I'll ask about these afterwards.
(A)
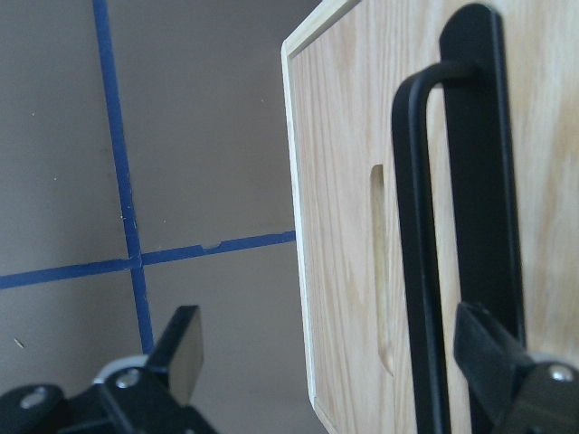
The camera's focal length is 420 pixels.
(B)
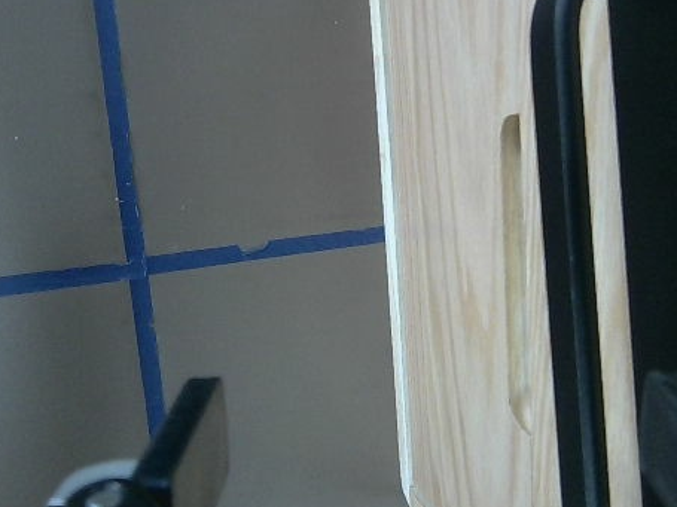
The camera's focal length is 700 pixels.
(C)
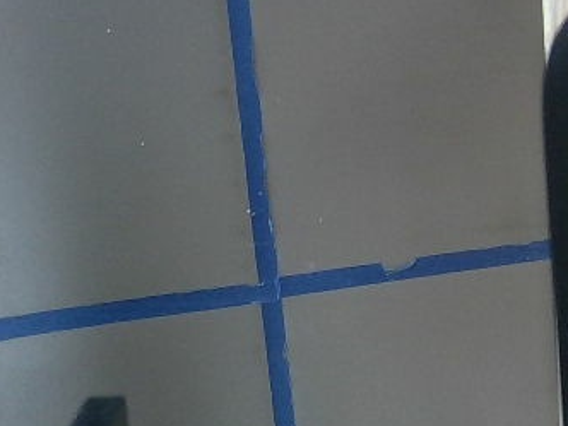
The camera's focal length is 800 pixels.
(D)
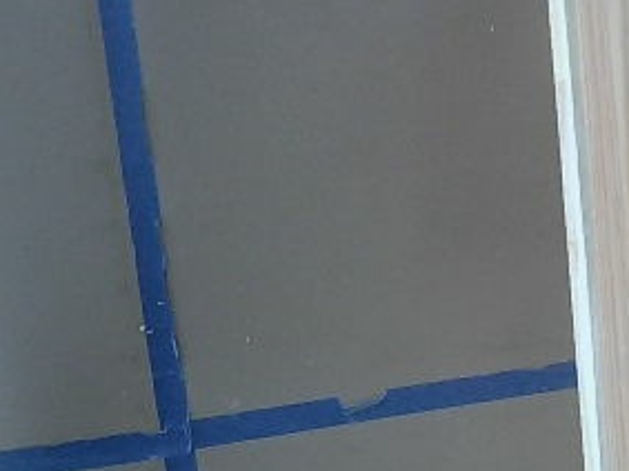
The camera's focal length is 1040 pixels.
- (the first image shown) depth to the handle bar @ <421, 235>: 14.4 centimetres
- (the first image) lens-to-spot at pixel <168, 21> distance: 33.1 centimetres
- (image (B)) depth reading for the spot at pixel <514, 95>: 25.1 centimetres
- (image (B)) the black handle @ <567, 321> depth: 16.9 centimetres
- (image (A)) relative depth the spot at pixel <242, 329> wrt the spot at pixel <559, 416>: 29.1 centimetres
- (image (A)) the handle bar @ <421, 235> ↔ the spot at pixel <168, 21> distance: 28.4 centimetres
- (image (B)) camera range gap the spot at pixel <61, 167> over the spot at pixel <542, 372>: 10.4 centimetres
